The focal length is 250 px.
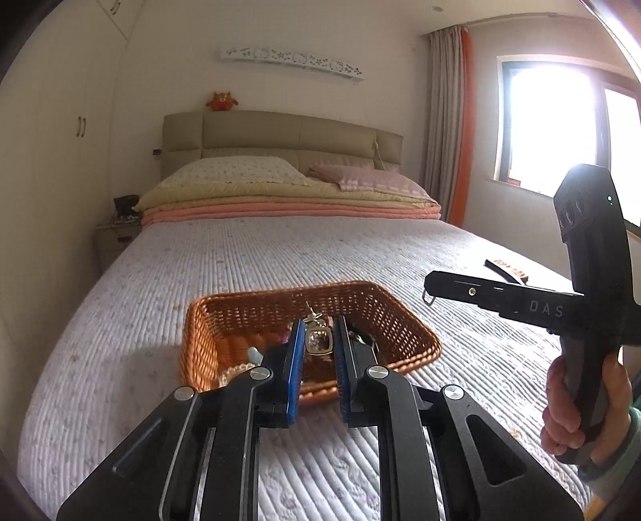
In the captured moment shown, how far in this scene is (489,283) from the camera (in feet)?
0.423

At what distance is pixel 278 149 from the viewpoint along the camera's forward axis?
1534 millimetres

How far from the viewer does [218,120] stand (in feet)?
4.332

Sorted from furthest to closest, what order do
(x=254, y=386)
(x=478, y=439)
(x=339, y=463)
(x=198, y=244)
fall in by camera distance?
(x=198, y=244)
(x=339, y=463)
(x=254, y=386)
(x=478, y=439)

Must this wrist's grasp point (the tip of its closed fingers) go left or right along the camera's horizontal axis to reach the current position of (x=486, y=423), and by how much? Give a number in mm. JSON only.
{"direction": "right", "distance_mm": 50}

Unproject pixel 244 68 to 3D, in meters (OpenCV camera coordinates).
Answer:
(-0.558, -1.442, 1.316)

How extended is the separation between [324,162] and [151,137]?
4.282ft

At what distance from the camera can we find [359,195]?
1262mm

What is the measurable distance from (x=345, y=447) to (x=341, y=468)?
0.082 ft

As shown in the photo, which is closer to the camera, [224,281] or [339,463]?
[339,463]

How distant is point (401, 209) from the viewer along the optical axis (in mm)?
1385

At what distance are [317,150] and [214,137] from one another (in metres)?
0.724

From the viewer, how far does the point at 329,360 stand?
287 mm

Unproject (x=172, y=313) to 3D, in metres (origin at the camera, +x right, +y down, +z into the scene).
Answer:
(-0.248, 0.081, 0.358)

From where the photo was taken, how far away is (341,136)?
166.8cm

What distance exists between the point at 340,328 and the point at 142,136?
1.967 meters

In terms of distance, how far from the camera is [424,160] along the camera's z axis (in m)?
2.160

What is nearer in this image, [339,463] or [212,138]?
[339,463]

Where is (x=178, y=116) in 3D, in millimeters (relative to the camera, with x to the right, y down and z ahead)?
(-927, -975, 1203)

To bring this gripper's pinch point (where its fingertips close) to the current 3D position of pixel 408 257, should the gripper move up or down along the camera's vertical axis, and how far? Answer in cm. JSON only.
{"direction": "up", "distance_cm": 6.1}

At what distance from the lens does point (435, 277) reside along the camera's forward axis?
0.162 metres

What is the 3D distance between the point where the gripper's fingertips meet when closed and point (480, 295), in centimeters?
10.3

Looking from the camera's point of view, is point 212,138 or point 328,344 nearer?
point 328,344

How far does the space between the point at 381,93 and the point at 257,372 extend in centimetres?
234.5

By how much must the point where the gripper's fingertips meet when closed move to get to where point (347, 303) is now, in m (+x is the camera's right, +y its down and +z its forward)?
(0.044, 0.025, 0.256)

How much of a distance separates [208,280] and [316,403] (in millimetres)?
352

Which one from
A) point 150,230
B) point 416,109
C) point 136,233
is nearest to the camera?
point 150,230
